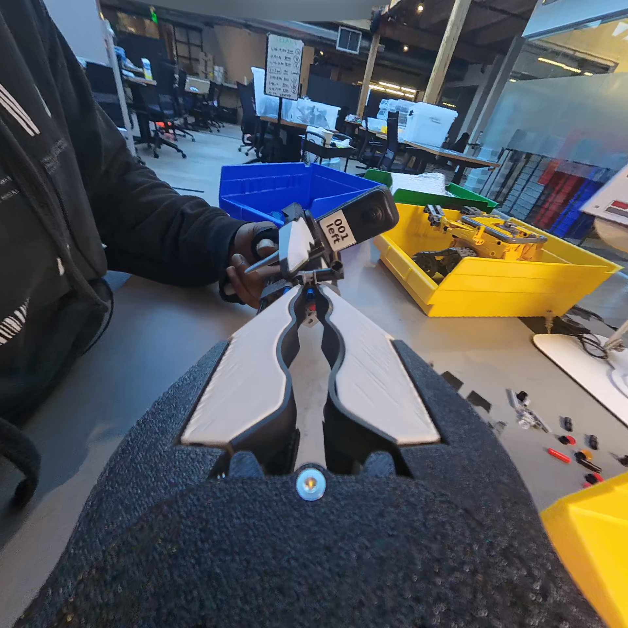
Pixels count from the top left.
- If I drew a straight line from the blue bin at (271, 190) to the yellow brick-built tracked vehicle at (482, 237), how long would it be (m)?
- Around 0.43m.
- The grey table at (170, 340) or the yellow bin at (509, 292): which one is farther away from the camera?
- The yellow bin.
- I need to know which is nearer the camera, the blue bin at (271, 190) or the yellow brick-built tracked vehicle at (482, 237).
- The yellow brick-built tracked vehicle.
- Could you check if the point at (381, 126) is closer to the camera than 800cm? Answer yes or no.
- Yes.
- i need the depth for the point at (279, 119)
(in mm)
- Around 2044mm.
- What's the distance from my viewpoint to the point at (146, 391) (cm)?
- Around 22cm.
